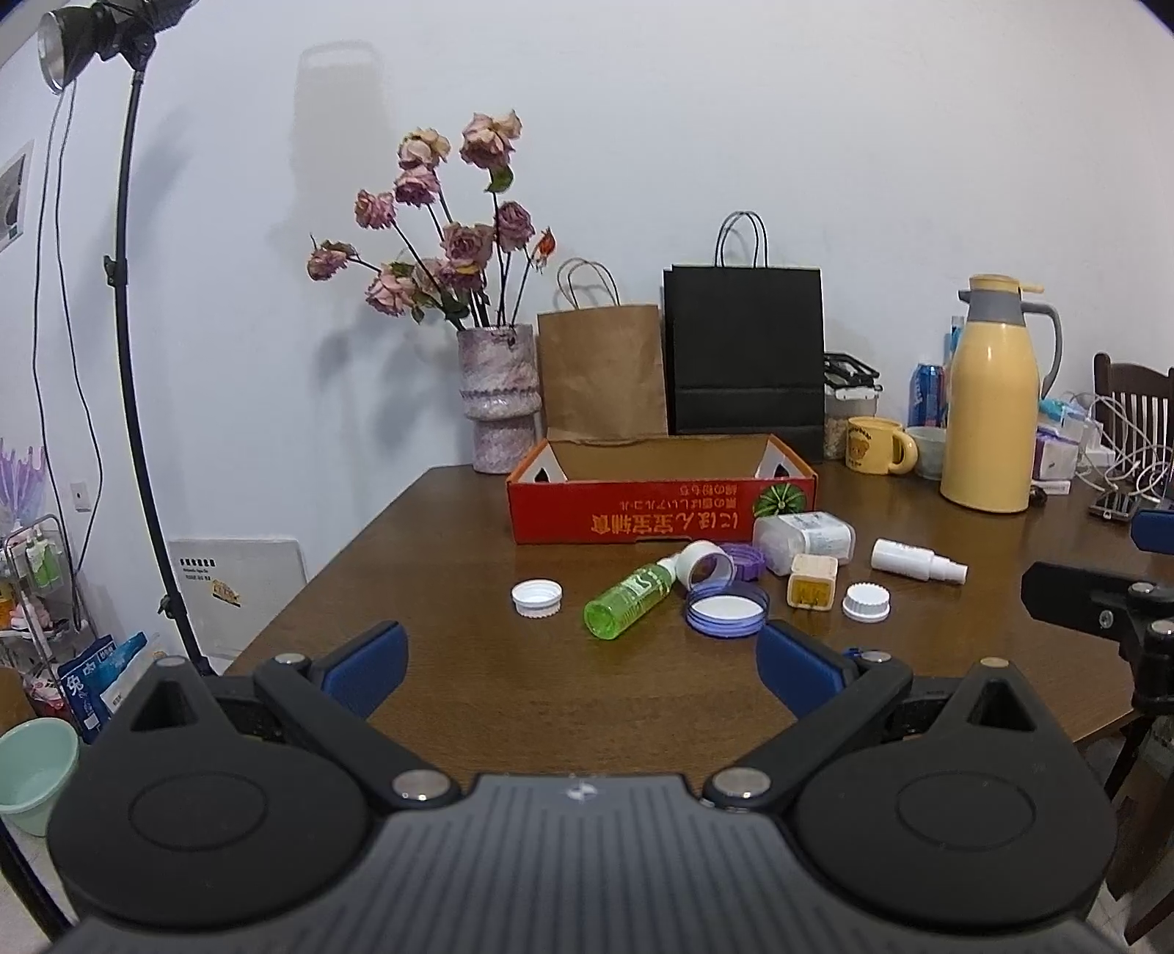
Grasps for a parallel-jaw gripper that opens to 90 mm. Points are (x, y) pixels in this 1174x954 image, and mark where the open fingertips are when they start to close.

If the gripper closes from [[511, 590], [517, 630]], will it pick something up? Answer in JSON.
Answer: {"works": false, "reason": "slips"}

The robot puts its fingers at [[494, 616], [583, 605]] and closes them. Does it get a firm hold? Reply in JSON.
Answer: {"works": true}

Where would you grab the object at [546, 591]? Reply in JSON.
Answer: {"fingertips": [[503, 608], [572, 602]]}

